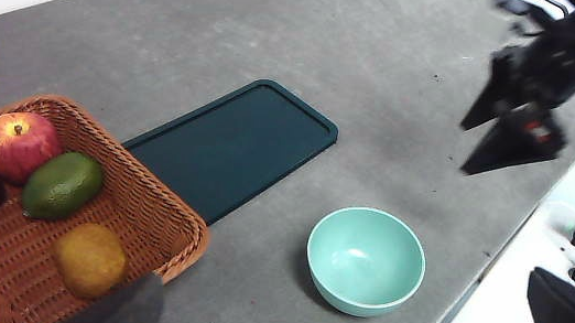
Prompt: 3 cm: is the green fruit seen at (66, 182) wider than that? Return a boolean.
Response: true

